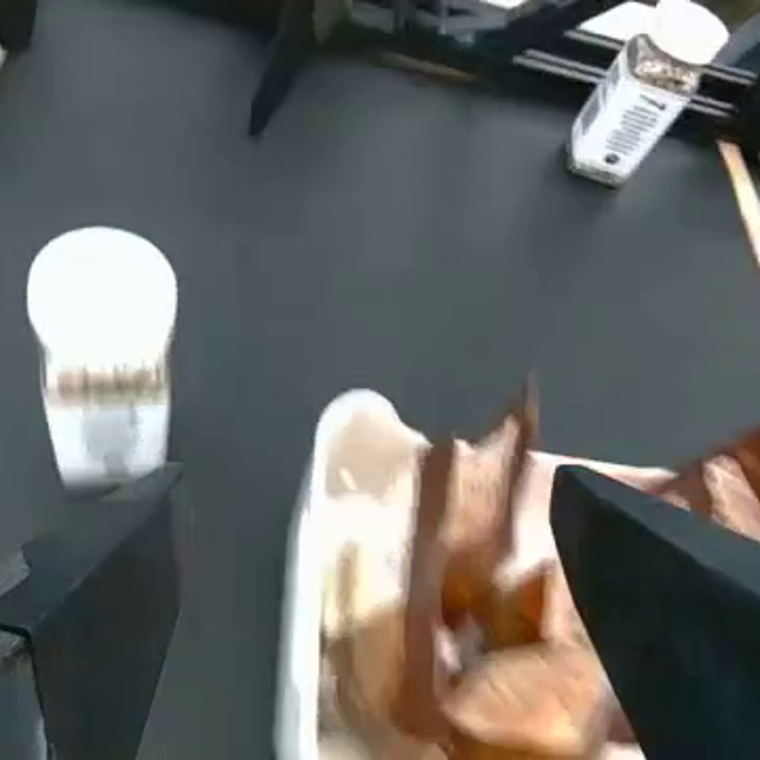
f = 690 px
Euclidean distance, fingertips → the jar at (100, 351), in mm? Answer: The jar at (100, 351) is 122 mm away.
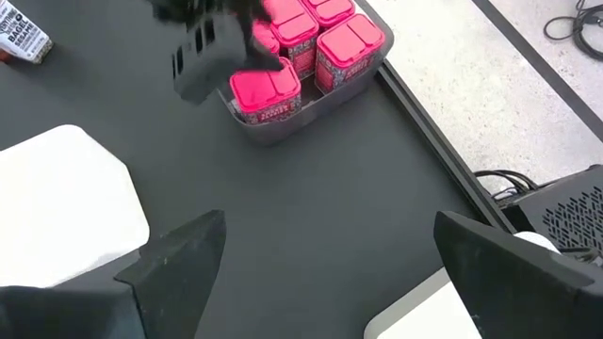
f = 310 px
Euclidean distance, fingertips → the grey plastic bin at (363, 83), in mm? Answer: The grey plastic bin at (363, 83) is 304 mm away.
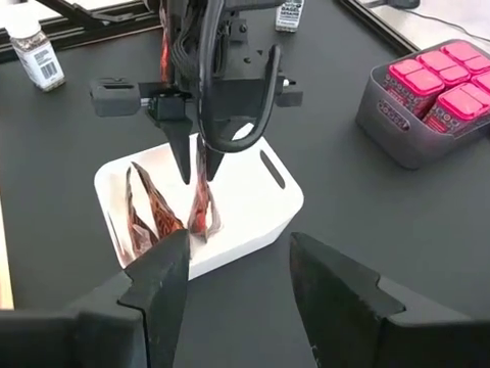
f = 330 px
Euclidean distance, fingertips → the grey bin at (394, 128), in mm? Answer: The grey bin at (394, 128) is 421 mm away.
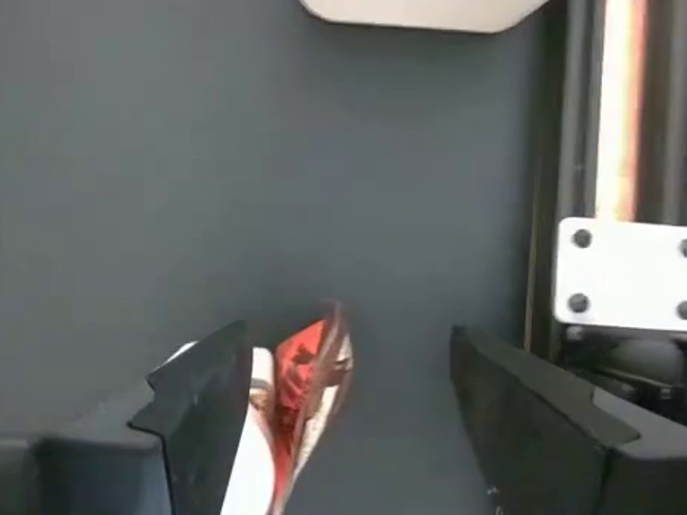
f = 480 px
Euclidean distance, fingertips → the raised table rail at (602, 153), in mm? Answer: The raised table rail at (602, 153) is 199 mm away.
